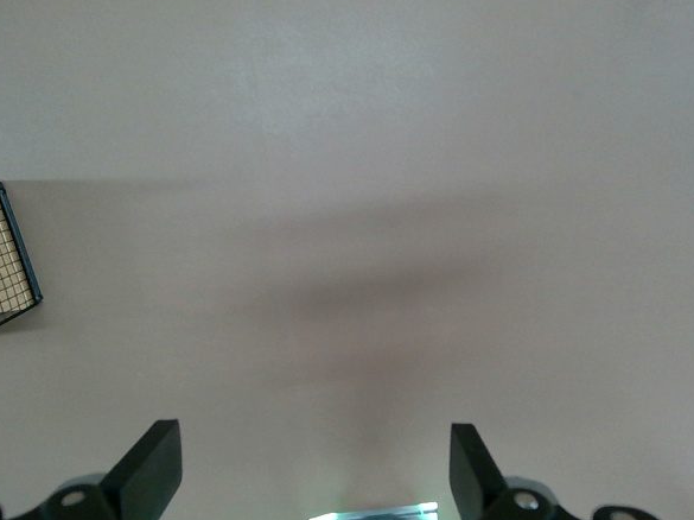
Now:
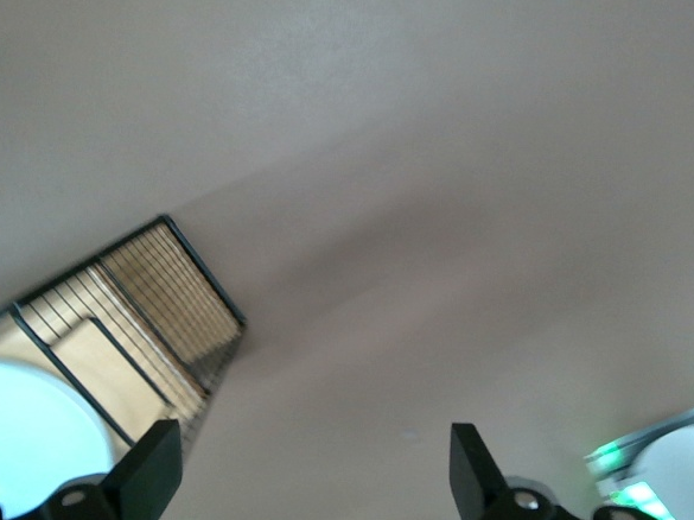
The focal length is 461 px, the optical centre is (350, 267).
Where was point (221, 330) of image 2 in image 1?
[12, 299]
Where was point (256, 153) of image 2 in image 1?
[100, 164]
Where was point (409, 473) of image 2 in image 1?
hidden
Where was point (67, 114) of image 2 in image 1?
out of view
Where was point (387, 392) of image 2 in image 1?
[151, 406]
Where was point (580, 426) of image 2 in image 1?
[310, 493]
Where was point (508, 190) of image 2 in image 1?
[300, 275]
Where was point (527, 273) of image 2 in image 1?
[298, 348]
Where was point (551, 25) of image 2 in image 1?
[366, 163]
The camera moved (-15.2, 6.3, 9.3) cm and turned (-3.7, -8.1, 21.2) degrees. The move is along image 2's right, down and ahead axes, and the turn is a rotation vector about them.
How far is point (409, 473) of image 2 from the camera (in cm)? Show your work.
Same point in image 1: hidden, so can't triangulate
Depth by eye ≈ 63.0 cm
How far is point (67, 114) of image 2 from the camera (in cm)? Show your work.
Same point in image 1: out of view, so can't triangulate
Depth by eye ≈ 46.5 cm
